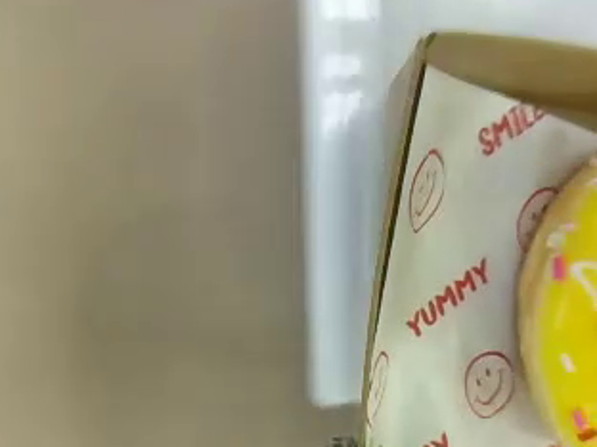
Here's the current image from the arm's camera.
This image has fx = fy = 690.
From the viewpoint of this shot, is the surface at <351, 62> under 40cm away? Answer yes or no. Yes
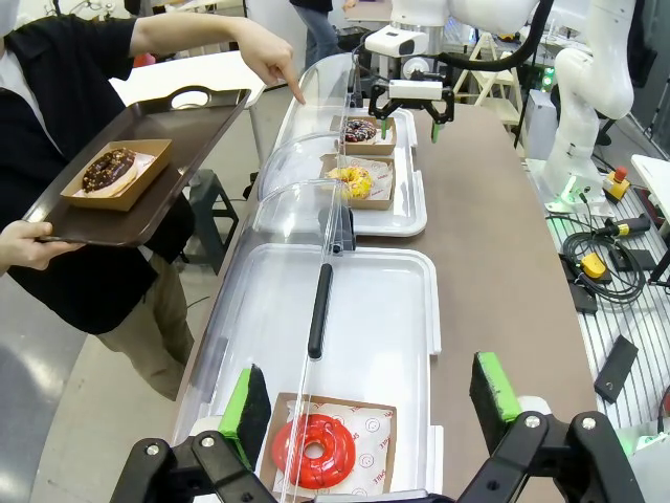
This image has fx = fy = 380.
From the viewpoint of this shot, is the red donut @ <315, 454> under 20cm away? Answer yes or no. No
